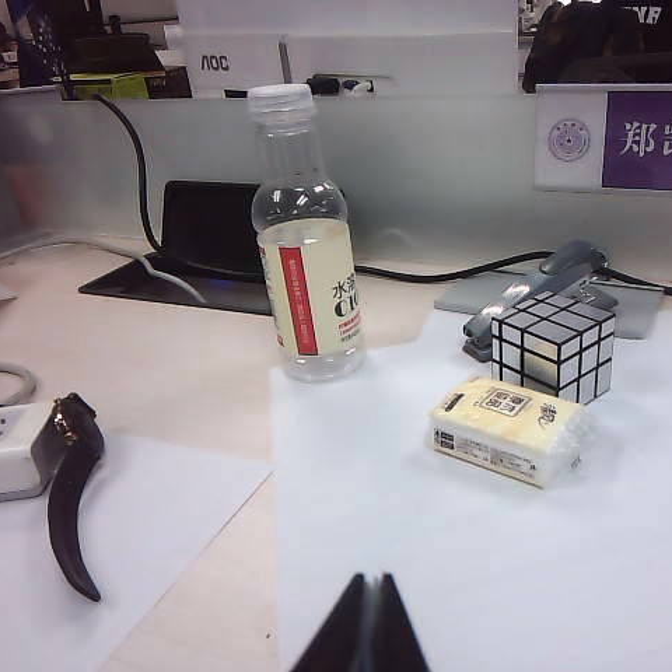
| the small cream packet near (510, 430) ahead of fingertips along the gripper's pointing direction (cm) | 21.4 |
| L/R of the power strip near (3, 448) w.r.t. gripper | left |
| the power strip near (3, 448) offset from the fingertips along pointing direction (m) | 0.209 |
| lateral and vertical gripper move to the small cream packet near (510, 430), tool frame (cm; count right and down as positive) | (4.9, 15.0) |
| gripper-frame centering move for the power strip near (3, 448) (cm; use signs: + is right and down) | (-23.9, 16.4) |
